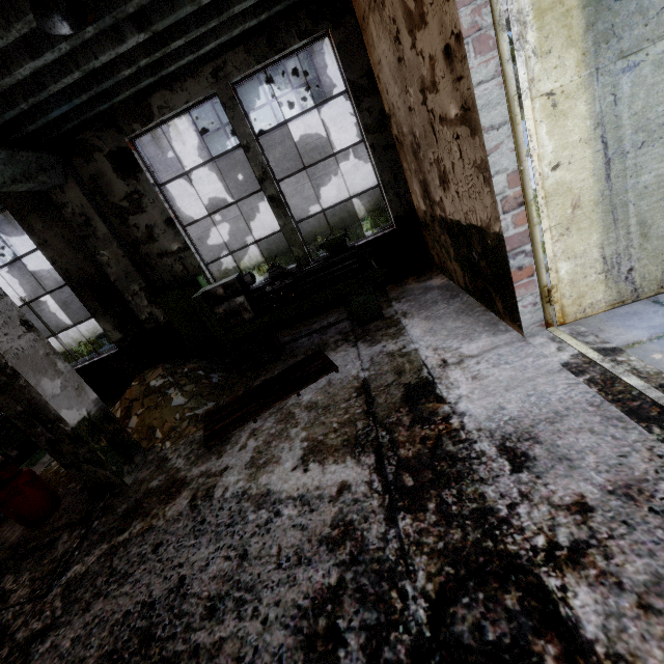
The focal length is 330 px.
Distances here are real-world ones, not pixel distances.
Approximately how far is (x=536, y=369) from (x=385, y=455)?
5.43 feet

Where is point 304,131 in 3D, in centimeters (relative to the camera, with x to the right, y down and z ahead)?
(-117, -856, 1416)

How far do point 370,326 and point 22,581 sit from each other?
17.0ft

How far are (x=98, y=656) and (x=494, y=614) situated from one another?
2870 mm

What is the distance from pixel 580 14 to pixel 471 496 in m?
3.60

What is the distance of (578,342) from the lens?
3209 millimetres

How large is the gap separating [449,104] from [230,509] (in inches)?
175

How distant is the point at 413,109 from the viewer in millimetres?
4188

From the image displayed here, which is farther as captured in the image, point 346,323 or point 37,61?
point 346,323

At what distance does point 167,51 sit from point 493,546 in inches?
249

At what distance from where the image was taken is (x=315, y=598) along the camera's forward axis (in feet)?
7.27

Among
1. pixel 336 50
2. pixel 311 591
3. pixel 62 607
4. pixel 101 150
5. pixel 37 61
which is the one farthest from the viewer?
pixel 101 150

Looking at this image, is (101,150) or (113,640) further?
(101,150)

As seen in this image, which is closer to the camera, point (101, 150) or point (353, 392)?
point (353, 392)

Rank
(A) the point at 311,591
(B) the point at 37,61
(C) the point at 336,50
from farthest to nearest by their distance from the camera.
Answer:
(C) the point at 336,50 → (B) the point at 37,61 → (A) the point at 311,591

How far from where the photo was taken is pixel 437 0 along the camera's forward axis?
2.69m

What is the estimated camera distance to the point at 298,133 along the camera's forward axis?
46.5 ft

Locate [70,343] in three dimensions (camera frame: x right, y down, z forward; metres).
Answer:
(-14.13, 0.64, 17.91)

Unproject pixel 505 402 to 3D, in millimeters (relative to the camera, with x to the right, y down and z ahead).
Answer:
(1558, 628, 2977)

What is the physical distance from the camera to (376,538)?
2393 mm

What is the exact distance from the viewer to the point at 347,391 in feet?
13.5

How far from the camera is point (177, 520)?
339cm

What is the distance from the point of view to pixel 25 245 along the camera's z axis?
15.7m
